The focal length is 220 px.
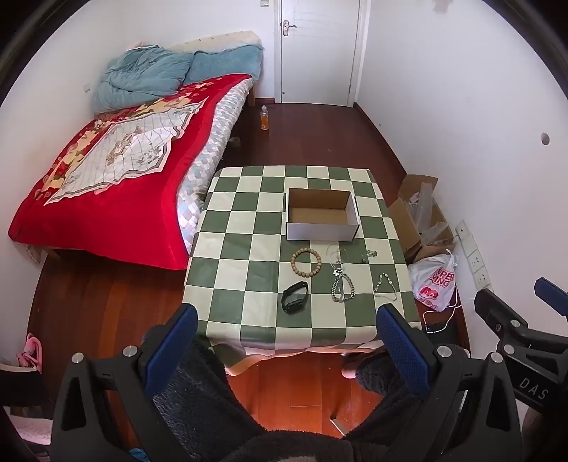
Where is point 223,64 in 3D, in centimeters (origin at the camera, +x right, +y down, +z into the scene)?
(-59.5, -166.8, 149.9)

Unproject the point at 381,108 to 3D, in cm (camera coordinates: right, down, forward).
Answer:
(86.0, -118.6, 155.3)

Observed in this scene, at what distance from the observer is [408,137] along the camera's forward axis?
1.232 meters

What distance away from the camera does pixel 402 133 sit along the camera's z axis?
130.2 cm

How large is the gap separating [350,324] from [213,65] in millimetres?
2292

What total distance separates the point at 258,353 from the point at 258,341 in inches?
2.79

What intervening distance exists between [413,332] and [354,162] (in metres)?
1.628

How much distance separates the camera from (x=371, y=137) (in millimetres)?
1774

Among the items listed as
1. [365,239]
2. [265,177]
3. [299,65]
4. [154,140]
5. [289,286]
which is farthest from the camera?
[299,65]

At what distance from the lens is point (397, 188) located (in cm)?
136.9

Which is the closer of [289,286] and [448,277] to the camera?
[289,286]

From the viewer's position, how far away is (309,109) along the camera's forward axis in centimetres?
208.4

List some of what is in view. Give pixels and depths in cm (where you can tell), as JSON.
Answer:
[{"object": "black wristband", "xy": [294, 301], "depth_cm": 44.1}, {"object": "cross", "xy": [338, 272], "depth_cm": 50.9}, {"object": "bottle", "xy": [264, 118], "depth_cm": 168.1}, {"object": "thin silver chain", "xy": [384, 286]}, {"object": "wooden bead bracelet", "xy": [305, 262]}, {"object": "red blanket", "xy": [118, 216], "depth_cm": 59.4}]

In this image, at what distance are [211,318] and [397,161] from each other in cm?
163.2

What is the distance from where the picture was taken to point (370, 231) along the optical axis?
0.583 meters

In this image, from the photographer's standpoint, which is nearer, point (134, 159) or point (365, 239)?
point (365, 239)

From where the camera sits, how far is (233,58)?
1491mm

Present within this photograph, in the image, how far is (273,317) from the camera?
44.6 cm
